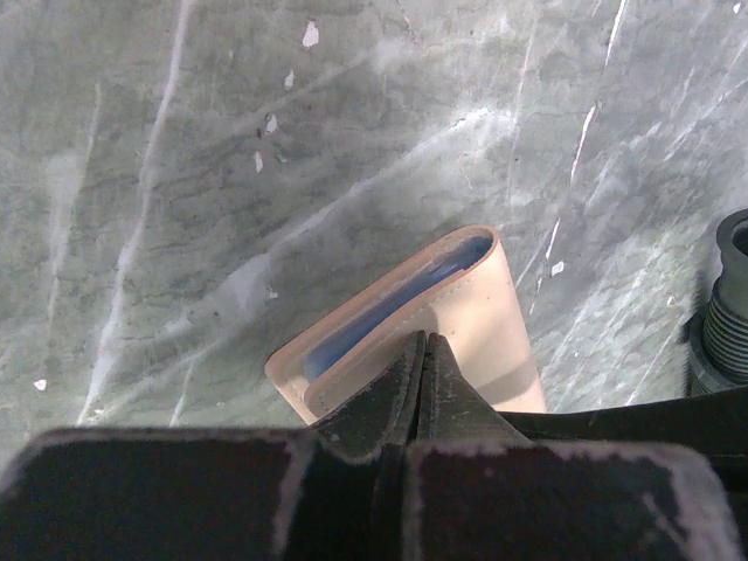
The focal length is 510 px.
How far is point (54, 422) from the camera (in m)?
0.114
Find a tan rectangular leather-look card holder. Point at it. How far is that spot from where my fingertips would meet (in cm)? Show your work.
Where the fingertips would meet: pixel (427, 343), depth ≈ 14.9 cm
Tan rectangular leather-look card holder: pixel (444, 295), depth ≈ 14.9 cm
Forward = object depth - fingertip depth = 14.9 - 14.9 = 0.0 cm
Right of the fingertips ≈ 0.5 cm
Down from the fingertips ≈ -1.4 cm
Straight-line distance = √(forward² + right² + down²) = √(0.0² + 0.5² + (-1.4)²) = 1.5 cm
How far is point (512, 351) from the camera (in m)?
0.181
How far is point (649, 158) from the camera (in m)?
0.205
